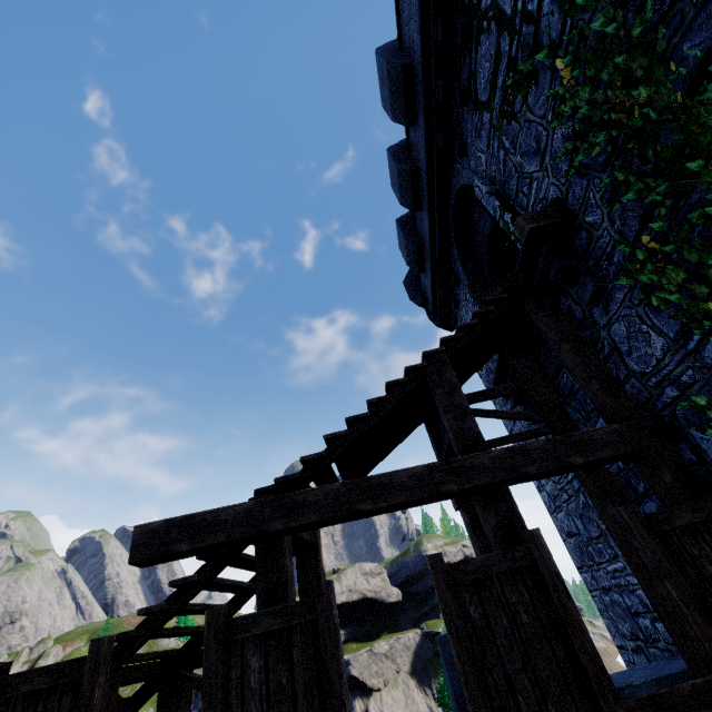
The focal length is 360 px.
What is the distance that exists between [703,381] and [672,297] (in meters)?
1.03

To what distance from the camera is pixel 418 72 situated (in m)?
8.04

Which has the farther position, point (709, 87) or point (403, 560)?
point (403, 560)

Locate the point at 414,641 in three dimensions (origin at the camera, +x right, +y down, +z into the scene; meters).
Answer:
(10.69, 52.25, 65.19)

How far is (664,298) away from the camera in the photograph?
3.93 m

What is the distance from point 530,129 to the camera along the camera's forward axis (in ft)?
17.8

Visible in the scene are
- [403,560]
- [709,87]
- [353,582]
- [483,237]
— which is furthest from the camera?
[403,560]

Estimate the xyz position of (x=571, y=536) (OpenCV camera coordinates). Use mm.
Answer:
(4984, 4185, 8242)

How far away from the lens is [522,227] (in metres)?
5.05

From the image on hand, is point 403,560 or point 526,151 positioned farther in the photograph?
point 403,560

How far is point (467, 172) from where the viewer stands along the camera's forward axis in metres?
7.99

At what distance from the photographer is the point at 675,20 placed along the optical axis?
3.09 meters

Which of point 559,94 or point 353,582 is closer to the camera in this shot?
point 559,94

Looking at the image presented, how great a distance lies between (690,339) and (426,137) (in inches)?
291

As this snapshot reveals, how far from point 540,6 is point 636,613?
9.62 metres

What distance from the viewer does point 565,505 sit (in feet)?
26.4

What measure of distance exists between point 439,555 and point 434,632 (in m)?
80.3

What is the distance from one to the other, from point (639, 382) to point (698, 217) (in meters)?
2.24

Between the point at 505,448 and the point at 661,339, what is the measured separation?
2191 millimetres

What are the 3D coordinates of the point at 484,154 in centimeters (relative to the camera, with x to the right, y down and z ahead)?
(256, -403, 710)

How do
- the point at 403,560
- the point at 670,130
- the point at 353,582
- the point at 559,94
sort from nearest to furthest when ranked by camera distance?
the point at 670,130 → the point at 559,94 → the point at 353,582 → the point at 403,560

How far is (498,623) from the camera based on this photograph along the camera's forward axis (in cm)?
300

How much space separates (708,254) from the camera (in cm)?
312
